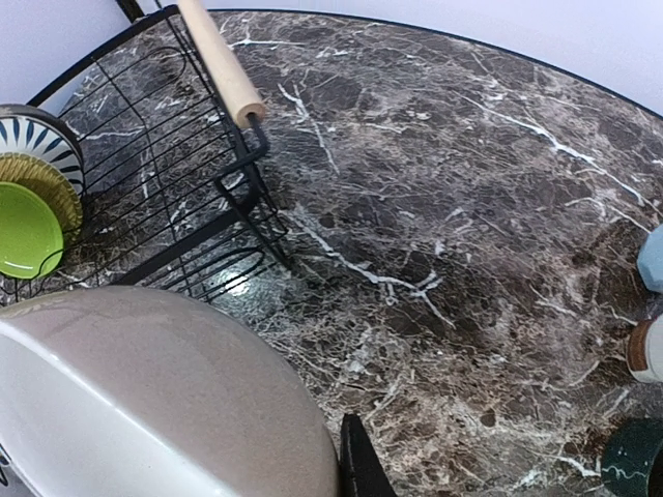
(1) Give me the range from the camera to the point at (594, 220).
Solution: 31.2 cm
(2) Give me the range from the camera to the point at (547, 267).
Solution: 30.6 cm
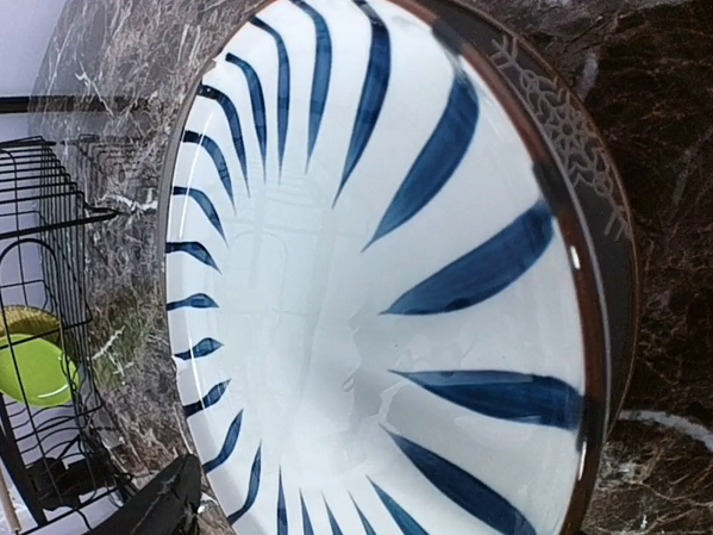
(3) Give me the range from the camera to the point at (175, 248).
Solution: 18.0 cm
(4) Give me the range from the camera to the point at (27, 45).
Solution: 48.1 cm
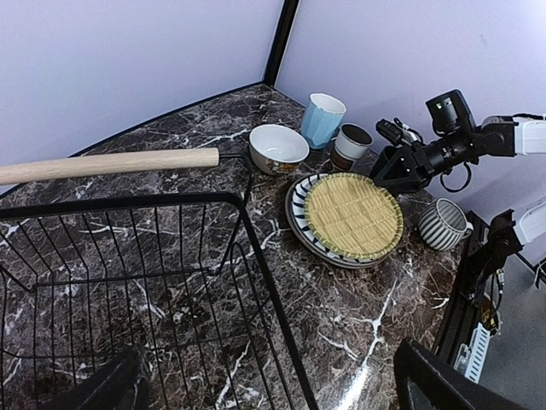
(5) Give me the range from the camera to the point at (278, 394).
Solution: 31.1 cm
(6) Give me the range from the camera to the point at (73, 167).
Solution: 22.0 cm
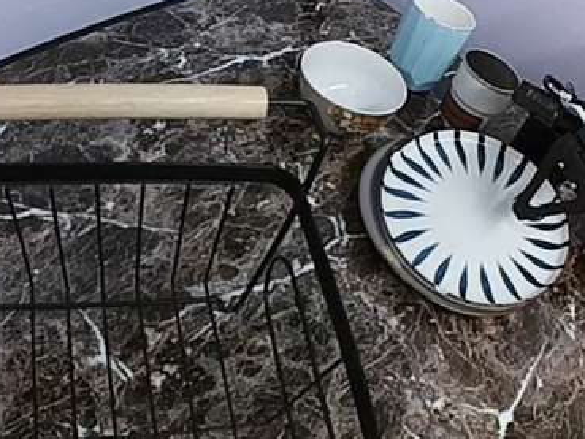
(7) Give me the range from the camera to the point at (168, 379).
Solution: 37.6 cm
(8) Give me the range from the camera to the point at (152, 95).
Solution: 25.6 cm
